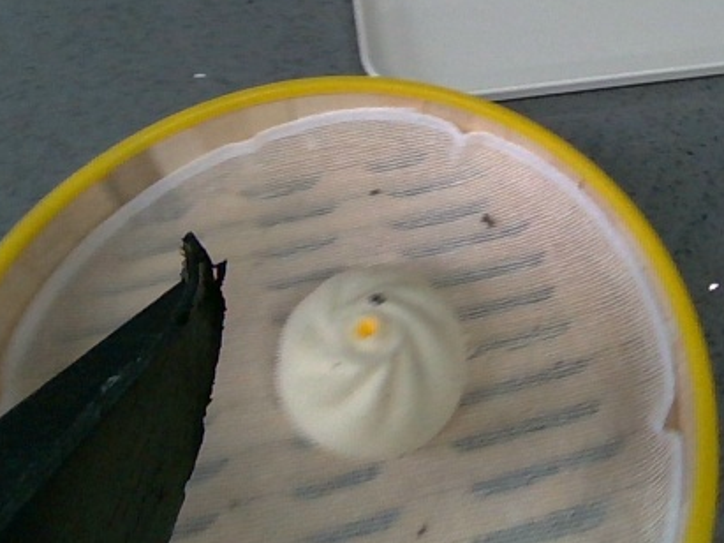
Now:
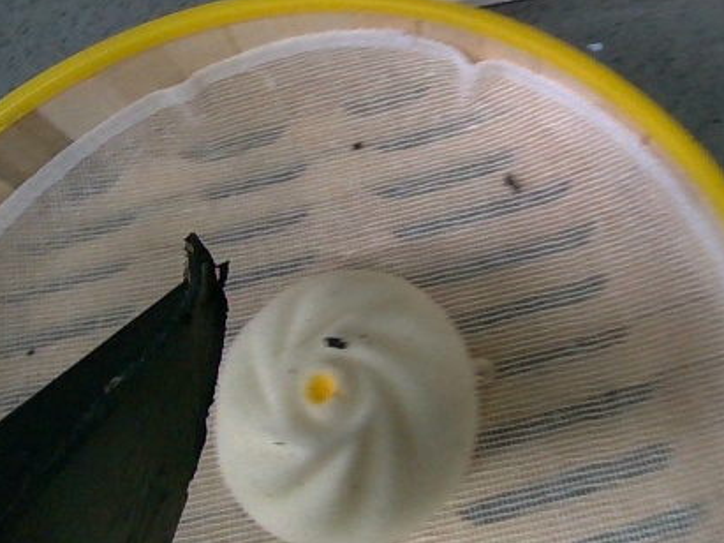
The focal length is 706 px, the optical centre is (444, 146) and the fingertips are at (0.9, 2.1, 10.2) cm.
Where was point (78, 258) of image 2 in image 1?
[157, 265]
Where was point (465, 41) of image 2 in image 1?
[459, 117]
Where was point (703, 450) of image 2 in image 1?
[623, 400]
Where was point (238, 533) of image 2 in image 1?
[288, 453]
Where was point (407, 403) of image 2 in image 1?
[422, 346]
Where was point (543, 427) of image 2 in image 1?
[509, 385]
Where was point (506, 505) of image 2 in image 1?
[484, 436]
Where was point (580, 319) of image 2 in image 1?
[535, 314]
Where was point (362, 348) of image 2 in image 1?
[393, 305]
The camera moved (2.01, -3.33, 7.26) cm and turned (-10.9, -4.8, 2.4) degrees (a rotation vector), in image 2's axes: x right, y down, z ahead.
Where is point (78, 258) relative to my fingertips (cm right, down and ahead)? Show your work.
Match in image 1: (157, 265)
Lens distortion: small
Corrected for the turn = (157, 265) rotated by (10.9, 4.8, -2.4) degrees = (230, 138)
Parallax in x = 230 - 78 = 152 px
Pixels from centre = 230 - 444 = -214 px
Depth = (focal length * move right - pixels from centre * move ahead) / parallax = (706 * 2.01 - (-214) * 7.26) / 152 = (1419.06 - (-1553.64)) / 152 = 2972.7 / 152 = 19.6 cm
Right of the camera = (x - centre x) * depth / focal length = (78 - 444) * 19.6 / 706 = -10.2 cm
Down from the camera = (y - centre y) * depth / focal length = (258 - 146) * 19.6 / 706 = 3.1 cm
Offset = (right, down, depth) - fingertips = (-10.2, 3.1, 19.6) - (0.9, 2.1, 10.2) = (-11.1, 1.0, 9.4) cm
If I closed now, would that point be between the fingertips? no
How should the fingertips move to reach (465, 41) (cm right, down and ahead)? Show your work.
Match in image 1: (459, 117)
Lens distortion: small
Corrected for the turn = (459, 117) rotated by (10.9, 4.8, -2.4) degrees = (516, -23)
Parallax in y = -23 - 41 = -64 px
Pixels from centre = -23 - 146 = -169 px
Depth = (focal length * move down - pixels from centre * move ahead) / parallax = (706 * (-3.33) - (-169) * 7.26) / (-64) = (-2350.98 - (-1226.94)) / (-64) = -1124.04 / (-64) = 17.6 cm
Right of the camera = (x - centre x) * depth / focal length = (465 - 444) * 17.6 / 706 = 0.5 cm
Down from the camera = (y - centre y) * depth / focal length = (41 - 146) * 17.6 / 706 = -2.6 cm
Offset = (right, down, depth) - fingertips = (0.5, -2.6, 17.6) - (0.9, 2.1, 10.2) = (-0.4, -4.7, 7.4) cm
If I closed now, would that point be between the fingertips? no
